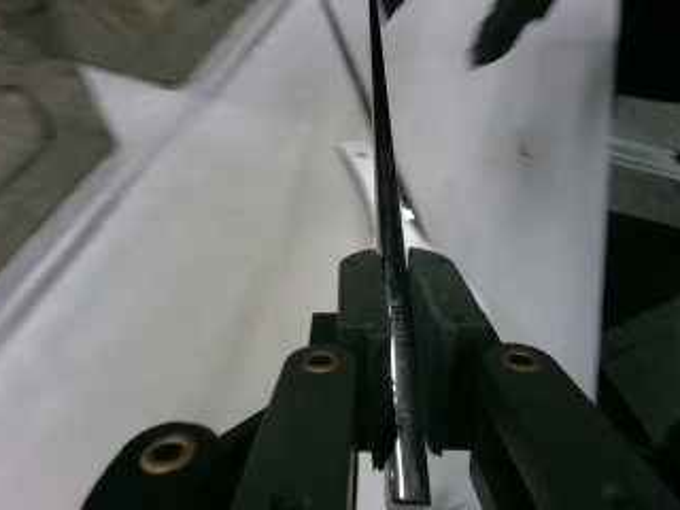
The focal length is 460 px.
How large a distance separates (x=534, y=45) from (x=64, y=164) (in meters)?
0.289

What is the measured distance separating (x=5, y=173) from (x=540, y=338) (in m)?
0.232

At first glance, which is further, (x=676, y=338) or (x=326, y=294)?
(x=676, y=338)

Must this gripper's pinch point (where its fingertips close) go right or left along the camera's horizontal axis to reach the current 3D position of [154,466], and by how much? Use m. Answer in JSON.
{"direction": "left", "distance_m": 0.035}

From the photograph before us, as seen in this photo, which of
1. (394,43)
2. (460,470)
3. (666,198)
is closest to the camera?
(460,470)

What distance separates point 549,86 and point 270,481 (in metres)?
0.298

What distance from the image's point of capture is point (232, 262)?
211 mm

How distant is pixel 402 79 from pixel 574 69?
0.370ft

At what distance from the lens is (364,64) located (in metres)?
0.290

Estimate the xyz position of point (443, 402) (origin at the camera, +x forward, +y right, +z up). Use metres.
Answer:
(0.077, 0.017, -0.025)

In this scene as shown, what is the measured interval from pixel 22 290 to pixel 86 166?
0.067 m

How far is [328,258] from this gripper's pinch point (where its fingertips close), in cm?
10.1

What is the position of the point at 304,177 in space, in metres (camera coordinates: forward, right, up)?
(0.239, -0.018, 0.040)

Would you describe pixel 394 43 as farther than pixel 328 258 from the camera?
Yes

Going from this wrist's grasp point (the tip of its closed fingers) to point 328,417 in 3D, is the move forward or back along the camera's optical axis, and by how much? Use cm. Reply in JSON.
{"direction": "back", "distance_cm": 5.3}

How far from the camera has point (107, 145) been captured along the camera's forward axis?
241 millimetres

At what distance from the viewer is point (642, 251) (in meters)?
0.281

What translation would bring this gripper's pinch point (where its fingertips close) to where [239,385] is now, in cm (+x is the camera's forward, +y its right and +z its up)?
(6.8, -5.2, -4.3)

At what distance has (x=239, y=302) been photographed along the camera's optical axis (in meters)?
0.200

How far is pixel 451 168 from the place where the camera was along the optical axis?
9.55 inches

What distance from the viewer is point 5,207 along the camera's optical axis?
0.644 feet

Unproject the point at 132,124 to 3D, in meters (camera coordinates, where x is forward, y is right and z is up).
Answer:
(0.259, -0.115, 0.073)

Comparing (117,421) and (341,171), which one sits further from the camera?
(341,171)

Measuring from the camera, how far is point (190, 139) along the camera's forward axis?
0.830ft

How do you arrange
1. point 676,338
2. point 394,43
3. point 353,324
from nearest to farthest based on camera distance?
point 353,324
point 676,338
point 394,43

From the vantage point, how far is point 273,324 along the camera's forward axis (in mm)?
195
